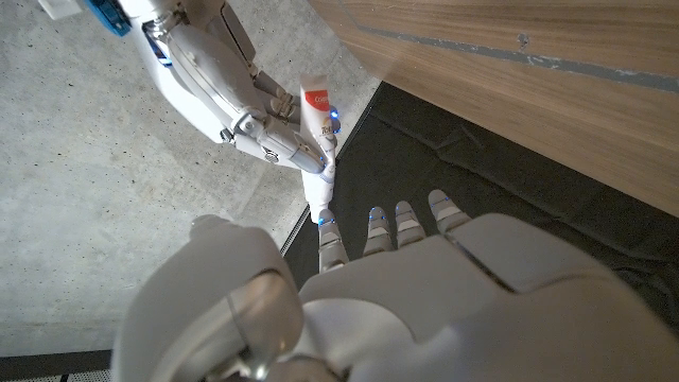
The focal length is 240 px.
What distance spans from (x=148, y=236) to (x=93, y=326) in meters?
0.477

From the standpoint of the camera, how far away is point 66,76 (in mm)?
590

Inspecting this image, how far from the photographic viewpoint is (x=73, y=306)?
894mm

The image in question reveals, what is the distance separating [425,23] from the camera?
1.215 feet

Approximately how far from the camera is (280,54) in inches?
29.68

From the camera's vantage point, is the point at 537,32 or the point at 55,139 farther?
the point at 55,139

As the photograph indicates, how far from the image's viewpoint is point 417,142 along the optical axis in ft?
2.295

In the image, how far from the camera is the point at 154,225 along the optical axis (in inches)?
33.97

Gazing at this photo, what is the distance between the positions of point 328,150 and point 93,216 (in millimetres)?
973

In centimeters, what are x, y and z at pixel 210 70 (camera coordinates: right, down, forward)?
(-8.0, -7.5, 15.3)

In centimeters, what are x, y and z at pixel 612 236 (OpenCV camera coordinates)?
(43.2, 5.6, 36.7)

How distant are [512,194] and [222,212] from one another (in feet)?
3.083

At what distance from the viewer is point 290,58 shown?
0.770 meters

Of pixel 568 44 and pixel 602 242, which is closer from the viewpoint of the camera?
pixel 568 44

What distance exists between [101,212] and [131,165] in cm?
19.1

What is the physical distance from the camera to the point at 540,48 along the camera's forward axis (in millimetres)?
256

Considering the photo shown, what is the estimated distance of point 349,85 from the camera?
35.19 inches

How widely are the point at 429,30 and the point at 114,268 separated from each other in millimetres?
1206

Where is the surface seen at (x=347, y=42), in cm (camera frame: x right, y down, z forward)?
(4.2, -45.7, 76.1)

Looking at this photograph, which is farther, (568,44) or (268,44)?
(268,44)

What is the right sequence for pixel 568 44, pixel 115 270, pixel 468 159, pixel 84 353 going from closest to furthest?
pixel 568 44, pixel 468 159, pixel 115 270, pixel 84 353

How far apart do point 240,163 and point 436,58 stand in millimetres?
707

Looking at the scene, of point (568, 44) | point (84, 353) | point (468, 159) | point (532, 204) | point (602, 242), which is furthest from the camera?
point (84, 353)
